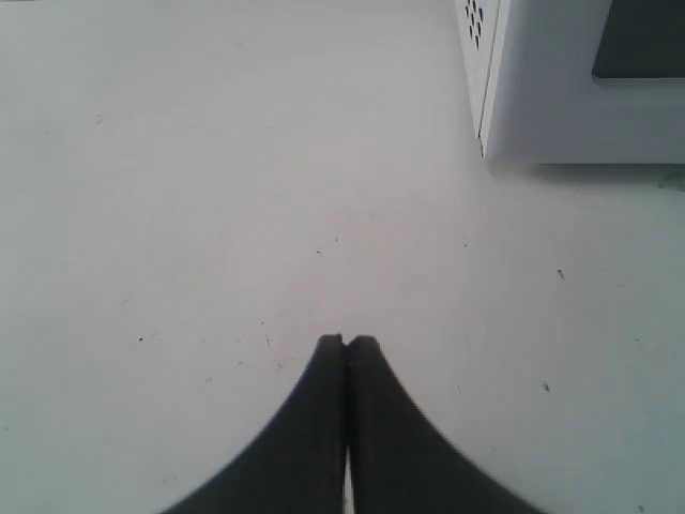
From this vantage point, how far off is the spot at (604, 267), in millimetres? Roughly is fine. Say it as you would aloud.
two hundred ninety-eight millimetres
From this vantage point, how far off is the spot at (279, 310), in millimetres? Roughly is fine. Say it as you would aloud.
two hundred eighty-five millimetres
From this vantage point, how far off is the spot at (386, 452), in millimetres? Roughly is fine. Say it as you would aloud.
seventy-three millimetres
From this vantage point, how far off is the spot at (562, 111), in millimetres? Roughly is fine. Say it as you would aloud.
three hundred thirteen millimetres
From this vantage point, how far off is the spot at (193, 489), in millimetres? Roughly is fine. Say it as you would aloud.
two hundred sixteen millimetres
